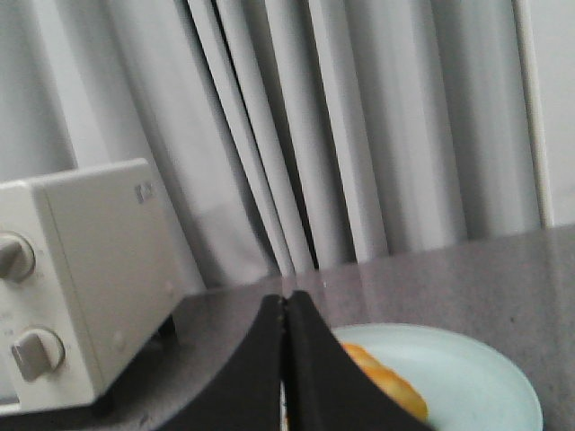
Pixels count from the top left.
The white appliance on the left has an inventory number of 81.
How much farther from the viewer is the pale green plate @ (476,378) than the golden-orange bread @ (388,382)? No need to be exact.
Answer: The pale green plate @ (476,378) sits 40mm further back.
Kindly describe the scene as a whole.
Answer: A speckled dark countertop holds a pale green plate with a golden-orange item on it, partly hidden by a dark gripper in the foreground. A whitish appliance with knobs stands at the left. Light grey curtains hang across the background.
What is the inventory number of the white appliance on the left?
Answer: Inventory number 81.
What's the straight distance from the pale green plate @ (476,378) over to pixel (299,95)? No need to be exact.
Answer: Somewhere around 418mm.
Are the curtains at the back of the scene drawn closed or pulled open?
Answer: The curtains are drawn closed.
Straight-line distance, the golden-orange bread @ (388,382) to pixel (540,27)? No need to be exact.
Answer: Straight line: 513mm.
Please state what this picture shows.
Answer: The picture shows a dark gripper reaching toward a golden-orange item on a pale plate, with a knobbed white appliance to the left and grey curtains behind.
